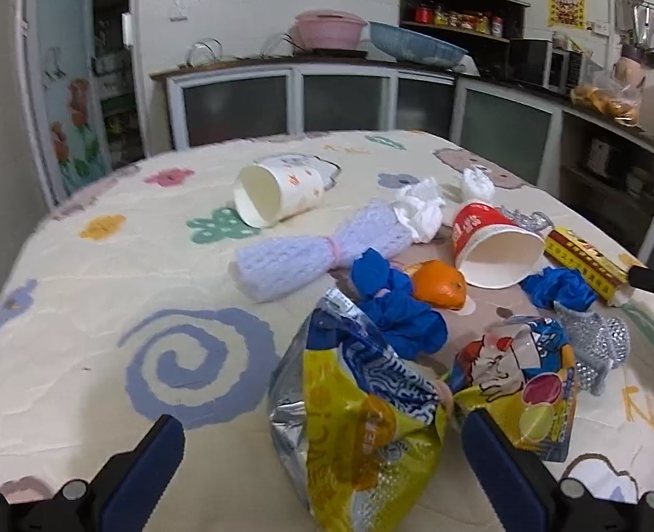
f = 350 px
> How far is the white paper cup near (275,190) located from the spot near (439,284) (cm)? Round it.
18 cm
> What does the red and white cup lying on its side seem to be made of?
It seems to be made of paper.
> Tell me the distance from the viewpoint to the red paper cup near (493,245). Answer in cm. Round it.
28 cm
> What distance separates the white paper cup near (275,190) from the camera (cm)? Round it.
34 cm
> Give me the depth of the point at (320,75). Answer in cm. Round it.
129 cm
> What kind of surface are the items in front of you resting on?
They are on a table covered with a pale quilted cloth decorated with colourful flowers and swirls.
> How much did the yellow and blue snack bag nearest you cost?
I can't tell what it cost from the photo.
